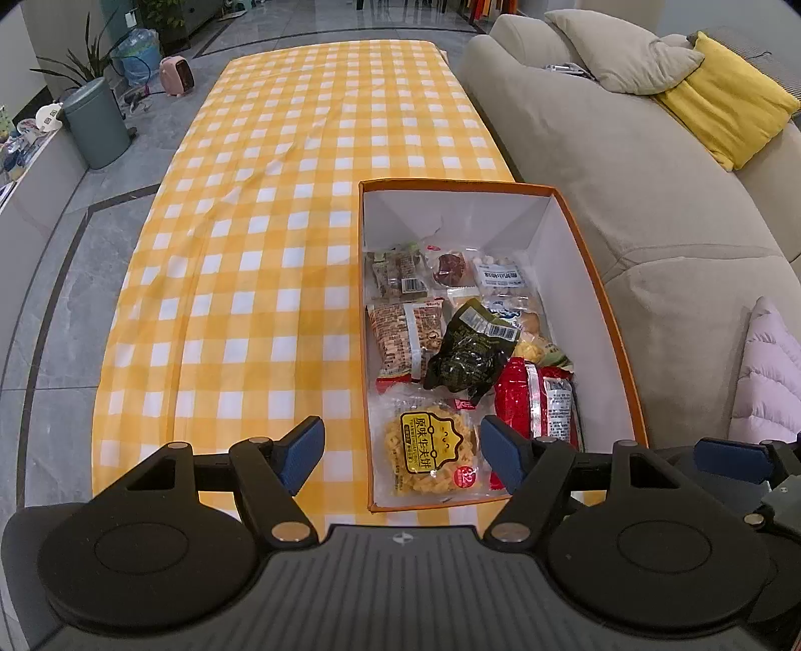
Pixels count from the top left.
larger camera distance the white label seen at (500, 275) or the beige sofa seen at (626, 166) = the beige sofa
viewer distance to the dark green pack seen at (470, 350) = 13.0 inches
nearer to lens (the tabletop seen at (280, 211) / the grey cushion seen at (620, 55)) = the tabletop
